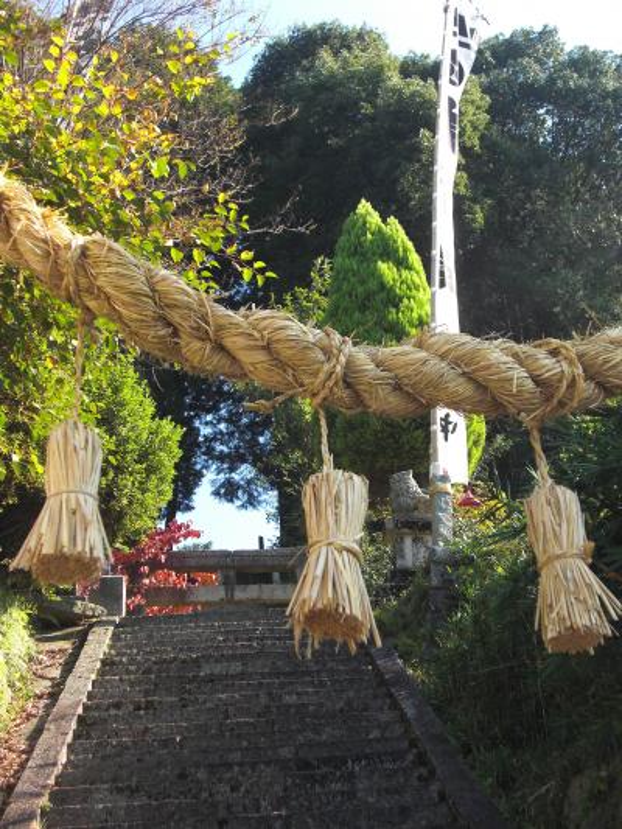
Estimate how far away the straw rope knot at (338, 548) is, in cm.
128.6
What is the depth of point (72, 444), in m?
1.31
